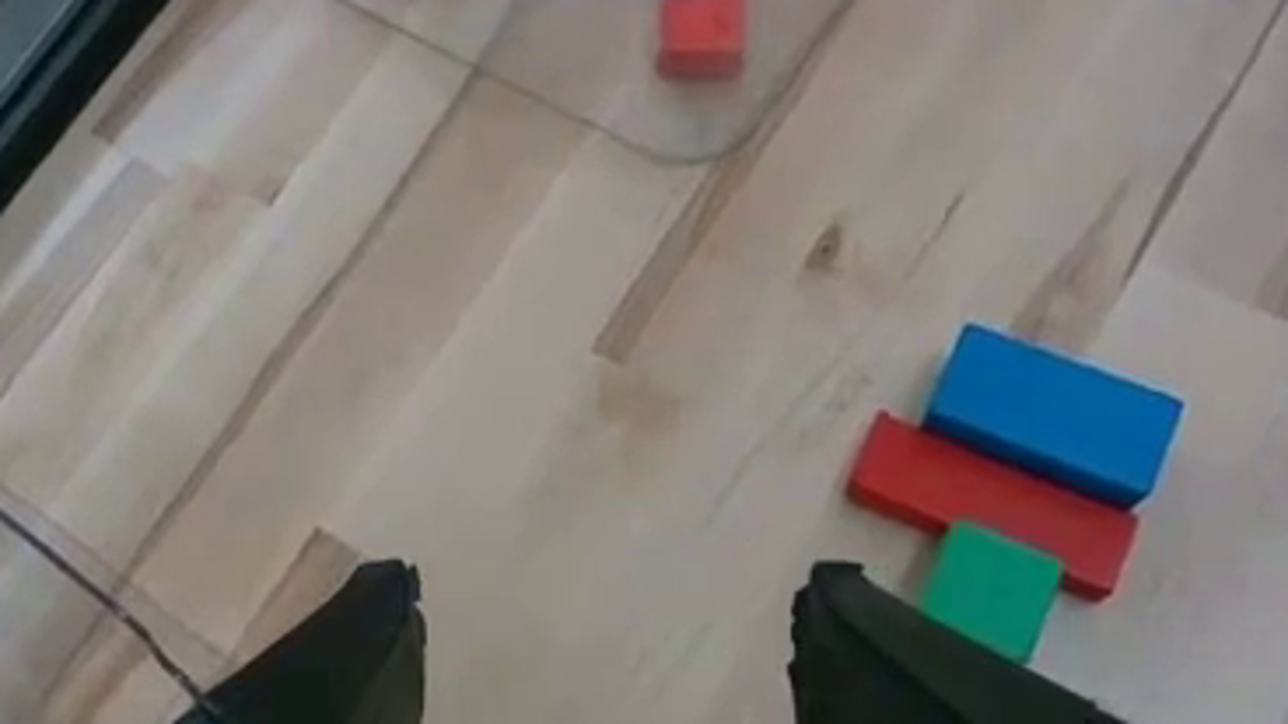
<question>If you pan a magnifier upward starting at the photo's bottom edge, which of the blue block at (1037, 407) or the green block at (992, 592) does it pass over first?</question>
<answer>the green block</answer>
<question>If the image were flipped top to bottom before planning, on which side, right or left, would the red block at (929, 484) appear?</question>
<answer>right</answer>
